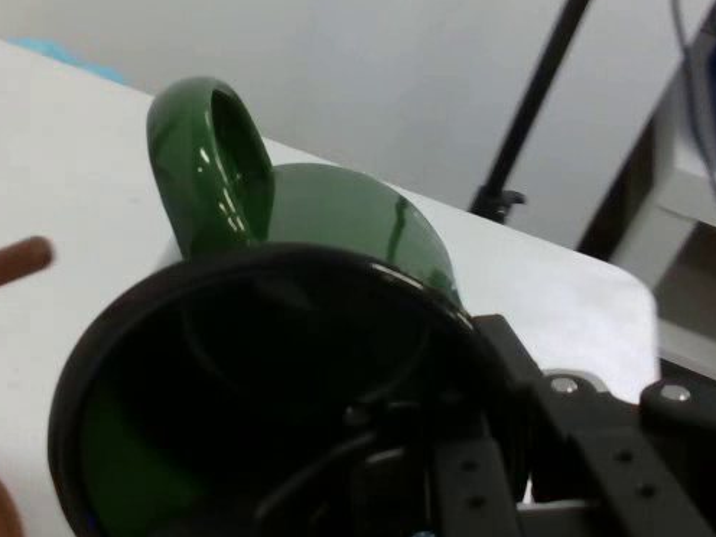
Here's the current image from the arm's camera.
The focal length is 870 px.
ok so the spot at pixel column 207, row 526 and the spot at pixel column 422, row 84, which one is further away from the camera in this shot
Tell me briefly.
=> Farther: the spot at pixel column 422, row 84
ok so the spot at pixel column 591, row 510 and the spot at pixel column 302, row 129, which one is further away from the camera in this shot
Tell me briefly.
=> Farther: the spot at pixel column 302, row 129
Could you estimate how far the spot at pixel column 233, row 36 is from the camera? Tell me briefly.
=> Estimated at 97 centimeters.
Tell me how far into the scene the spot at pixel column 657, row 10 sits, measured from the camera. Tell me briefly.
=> 88 centimeters.
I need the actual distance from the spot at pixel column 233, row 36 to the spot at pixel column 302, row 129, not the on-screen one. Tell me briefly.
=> About 13 centimeters, straight-line.
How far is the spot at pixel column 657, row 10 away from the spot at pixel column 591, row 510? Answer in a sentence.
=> It comes to 86 centimeters.
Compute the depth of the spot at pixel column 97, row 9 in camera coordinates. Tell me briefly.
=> 97 centimeters, roughly.
